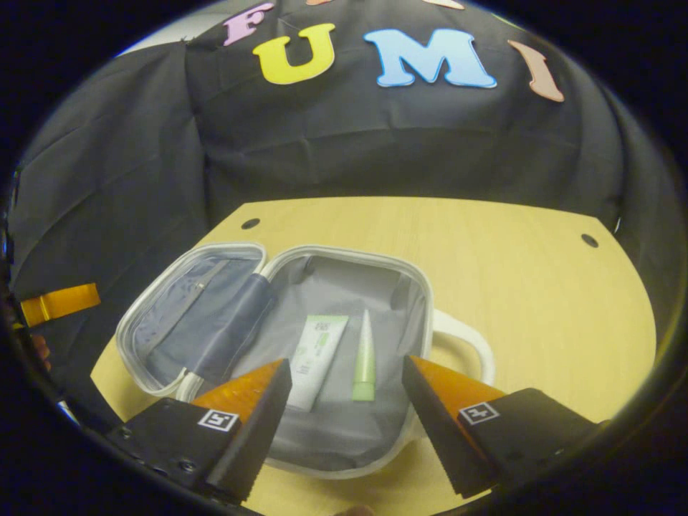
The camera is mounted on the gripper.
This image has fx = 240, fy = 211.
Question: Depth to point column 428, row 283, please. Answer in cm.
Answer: 22.6 cm.

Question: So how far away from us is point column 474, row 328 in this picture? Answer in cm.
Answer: 24.2 cm.

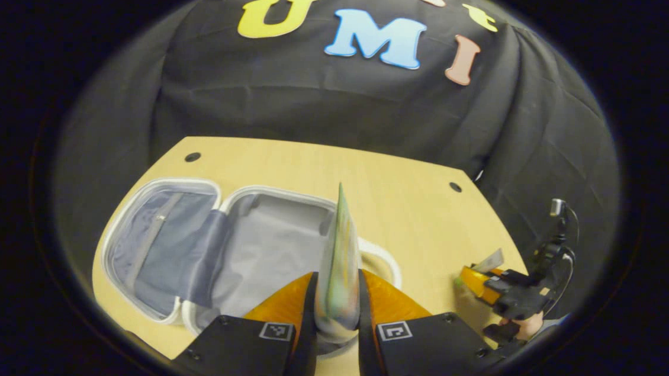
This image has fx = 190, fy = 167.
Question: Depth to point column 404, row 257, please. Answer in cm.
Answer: 34.6 cm.

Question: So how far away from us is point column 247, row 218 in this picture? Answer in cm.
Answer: 35.2 cm.

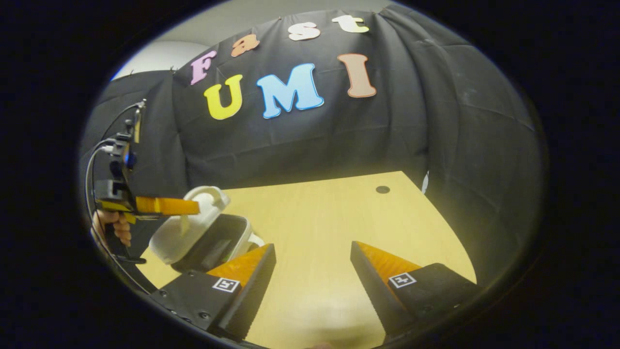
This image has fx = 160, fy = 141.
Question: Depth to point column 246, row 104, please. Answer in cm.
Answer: 73.4 cm.

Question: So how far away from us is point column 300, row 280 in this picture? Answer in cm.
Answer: 27.6 cm.

